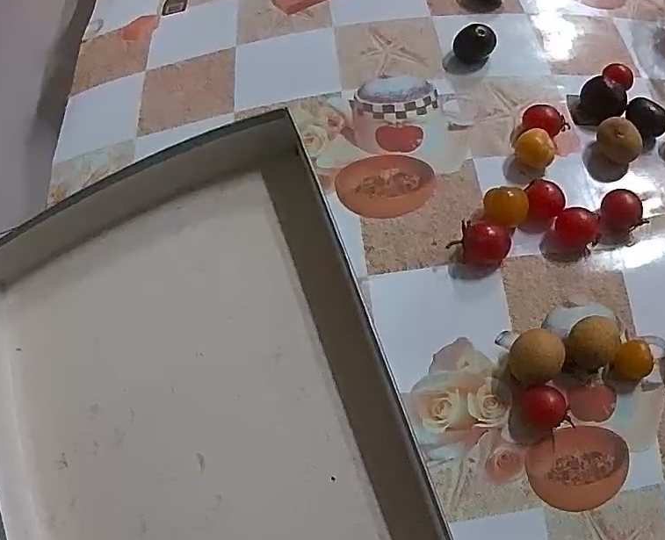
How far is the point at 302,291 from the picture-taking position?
0.27m

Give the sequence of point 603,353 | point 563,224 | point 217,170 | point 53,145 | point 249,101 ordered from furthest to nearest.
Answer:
point 53,145
point 249,101
point 217,170
point 563,224
point 603,353

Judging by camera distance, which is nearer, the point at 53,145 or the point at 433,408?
the point at 433,408

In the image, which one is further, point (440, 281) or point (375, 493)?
point (440, 281)

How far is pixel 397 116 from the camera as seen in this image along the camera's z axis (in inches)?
12.17

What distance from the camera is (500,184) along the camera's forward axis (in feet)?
0.93

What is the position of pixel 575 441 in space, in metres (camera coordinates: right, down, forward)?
(0.114, 0.077, 0.226)

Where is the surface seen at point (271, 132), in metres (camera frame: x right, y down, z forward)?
(-0.034, -0.076, 0.288)

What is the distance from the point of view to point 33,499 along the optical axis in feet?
0.79

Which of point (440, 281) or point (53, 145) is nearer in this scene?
point (440, 281)

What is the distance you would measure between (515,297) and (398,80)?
0.506ft

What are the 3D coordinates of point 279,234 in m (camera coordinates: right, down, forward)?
(-0.027, -0.019, 0.284)

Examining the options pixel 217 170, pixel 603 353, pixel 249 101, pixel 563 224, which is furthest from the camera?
pixel 249 101

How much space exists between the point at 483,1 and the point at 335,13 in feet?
0.33

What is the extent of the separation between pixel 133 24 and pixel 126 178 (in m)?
0.18

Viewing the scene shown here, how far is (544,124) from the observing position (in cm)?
27.9

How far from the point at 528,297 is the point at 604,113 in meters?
0.13

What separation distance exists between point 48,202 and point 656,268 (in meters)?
0.36

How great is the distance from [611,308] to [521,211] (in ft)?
0.22

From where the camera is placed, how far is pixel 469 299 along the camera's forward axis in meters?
0.26

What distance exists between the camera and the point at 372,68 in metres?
0.33

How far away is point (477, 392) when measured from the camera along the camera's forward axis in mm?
242

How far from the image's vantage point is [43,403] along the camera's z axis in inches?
10.47
